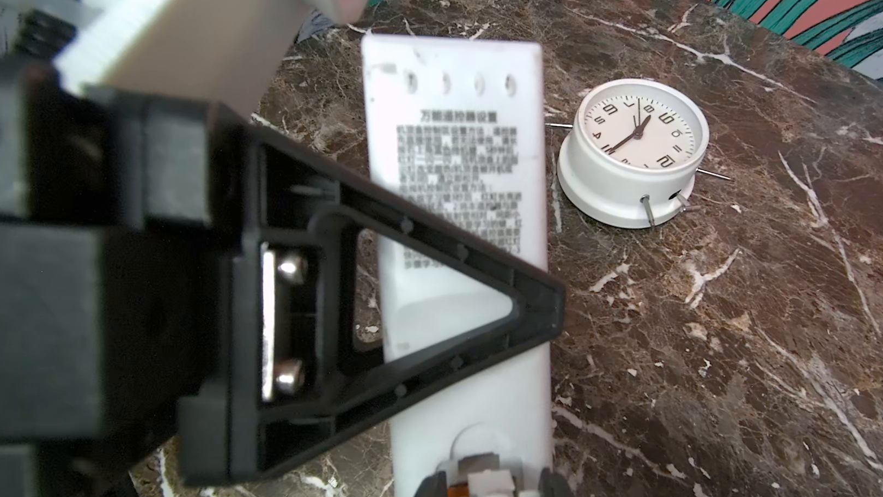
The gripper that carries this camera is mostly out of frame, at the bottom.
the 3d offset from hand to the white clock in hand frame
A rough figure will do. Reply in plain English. Your fingertips get to the white clock if you move the hand 116 mm right, 47 mm up and 237 mm forward.
